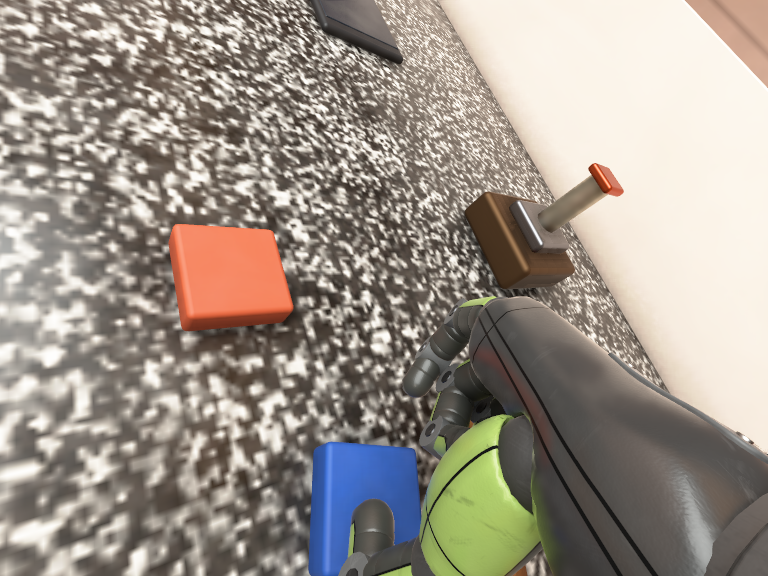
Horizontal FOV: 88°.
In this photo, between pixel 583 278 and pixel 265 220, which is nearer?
pixel 265 220

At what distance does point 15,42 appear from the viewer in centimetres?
21.1

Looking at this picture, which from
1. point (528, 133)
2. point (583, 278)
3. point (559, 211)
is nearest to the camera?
point (559, 211)

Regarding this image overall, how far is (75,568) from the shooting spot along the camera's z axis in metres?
0.131

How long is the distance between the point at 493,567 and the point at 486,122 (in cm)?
54.9

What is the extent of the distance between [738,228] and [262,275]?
46.4 centimetres

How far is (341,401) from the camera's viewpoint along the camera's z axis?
215mm

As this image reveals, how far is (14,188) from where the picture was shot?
0.580ft

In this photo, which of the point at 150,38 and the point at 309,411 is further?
the point at 150,38

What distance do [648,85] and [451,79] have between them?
9.35 inches

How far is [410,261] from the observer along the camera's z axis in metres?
0.306

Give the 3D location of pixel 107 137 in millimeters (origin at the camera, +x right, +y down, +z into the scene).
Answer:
(-150, -82, 214)

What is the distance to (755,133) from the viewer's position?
384 mm

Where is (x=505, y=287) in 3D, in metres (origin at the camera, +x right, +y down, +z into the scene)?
(0.108, 0.000, 0.352)

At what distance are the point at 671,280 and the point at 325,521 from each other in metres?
0.455

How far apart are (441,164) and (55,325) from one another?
34.8cm

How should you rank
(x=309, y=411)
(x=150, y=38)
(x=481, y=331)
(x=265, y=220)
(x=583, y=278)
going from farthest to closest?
(x=583, y=278)
(x=150, y=38)
(x=265, y=220)
(x=309, y=411)
(x=481, y=331)

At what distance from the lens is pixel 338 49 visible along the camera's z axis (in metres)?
0.408

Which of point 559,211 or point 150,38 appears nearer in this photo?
point 150,38

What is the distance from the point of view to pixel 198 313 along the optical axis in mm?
177

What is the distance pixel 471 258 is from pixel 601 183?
0.118 m

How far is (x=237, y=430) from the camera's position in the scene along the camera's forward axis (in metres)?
0.179

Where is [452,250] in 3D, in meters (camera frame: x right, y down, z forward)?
(0.060, -0.033, 0.345)
